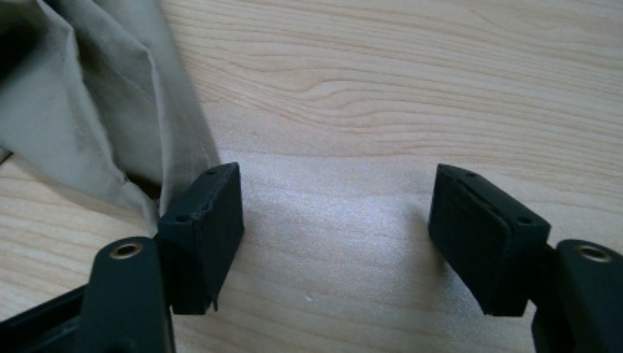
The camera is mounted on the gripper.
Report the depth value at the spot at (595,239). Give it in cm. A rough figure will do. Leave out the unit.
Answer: 11
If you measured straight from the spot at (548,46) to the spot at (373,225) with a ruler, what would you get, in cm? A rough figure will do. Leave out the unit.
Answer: 13
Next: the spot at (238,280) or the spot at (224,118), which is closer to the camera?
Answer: spot at (238,280)
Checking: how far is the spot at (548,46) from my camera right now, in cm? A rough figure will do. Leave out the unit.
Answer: 15
